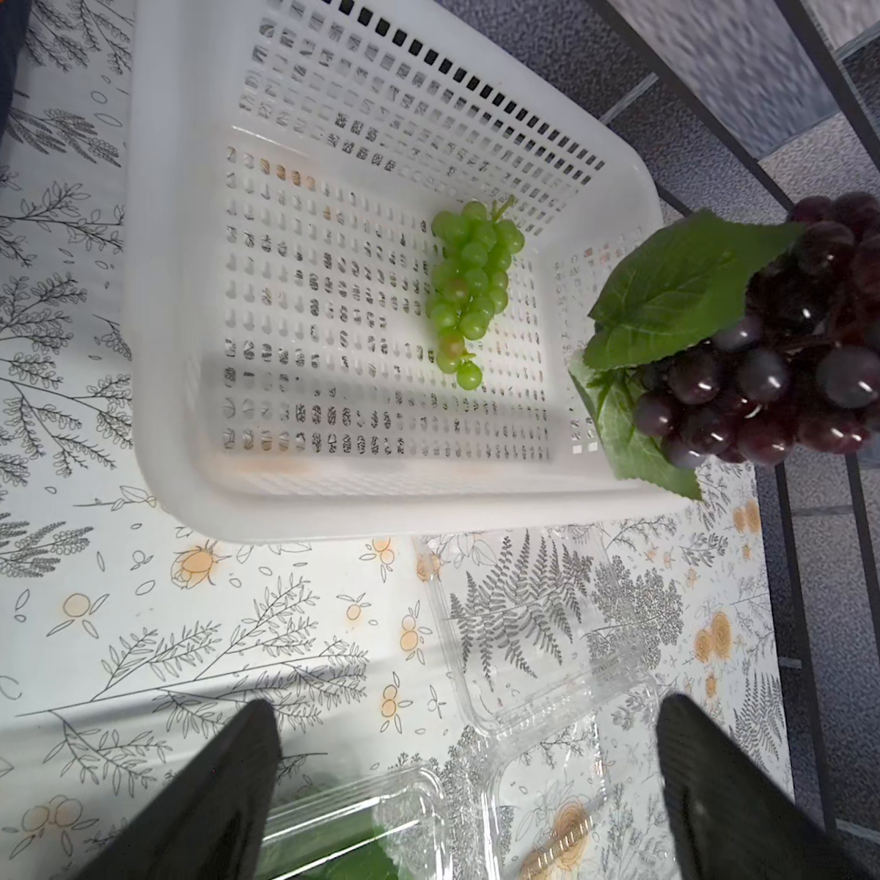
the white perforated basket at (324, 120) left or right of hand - Left
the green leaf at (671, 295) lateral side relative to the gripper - Right
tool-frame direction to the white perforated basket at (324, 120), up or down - Up
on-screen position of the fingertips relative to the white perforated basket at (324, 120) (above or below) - Below
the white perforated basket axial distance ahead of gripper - 27 cm
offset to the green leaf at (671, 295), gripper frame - 8 cm right / 5 cm up / 12 cm forward
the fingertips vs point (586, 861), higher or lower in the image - Higher
